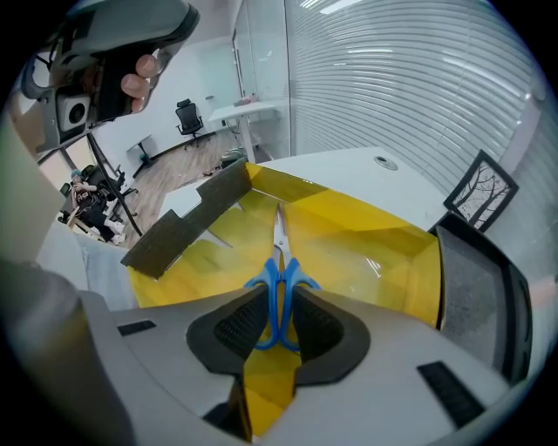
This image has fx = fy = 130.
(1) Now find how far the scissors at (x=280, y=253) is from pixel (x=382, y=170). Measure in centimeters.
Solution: 30
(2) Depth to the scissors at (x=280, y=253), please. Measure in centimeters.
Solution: 14
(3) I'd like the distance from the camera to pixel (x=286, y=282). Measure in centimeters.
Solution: 12
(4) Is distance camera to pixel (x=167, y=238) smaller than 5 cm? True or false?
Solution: False.
